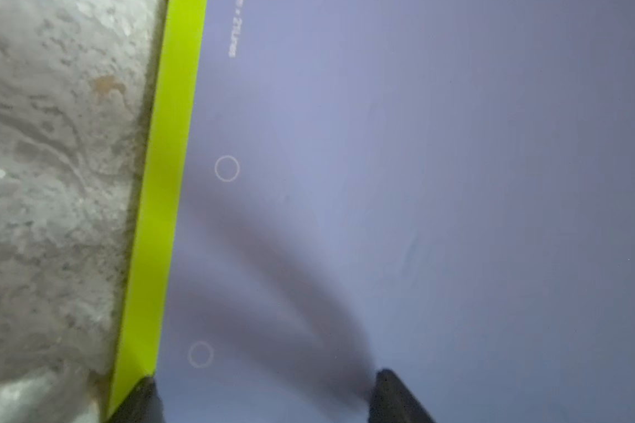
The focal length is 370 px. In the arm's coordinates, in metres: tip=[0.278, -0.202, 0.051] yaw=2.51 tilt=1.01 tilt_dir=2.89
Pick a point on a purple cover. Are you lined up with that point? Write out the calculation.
Purple cover: at (493, 125)
Where the gripper would land if lowered vertically: (229, 369)
Offset right in the picture ≈ 0.040 m
Offset up in the picture ≈ 0.061 m
Picture right, in the arm's axes = (cos(yaw), sin(yaw)) = (cos(2.51), sin(2.51)) = (-0.807, 0.590)
Picture up, in the arm's axes = (-sin(yaw), cos(yaw)) = (-0.590, -0.807)
Move = offset right × picture right + offset up × picture up = 0.040 × (-0.807, 0.590) + 0.061 × (-0.590, -0.807) = (-0.068, -0.026) m
Goal = tip + move = (0.278, -0.202) + (-0.068, -0.026) = (0.210, -0.228) m
Length of the move = √((-0.068)² + (-0.026)²) = 0.073 m
Lined up (within 0.02 m)? 0.073 ≥ 0.02, so no
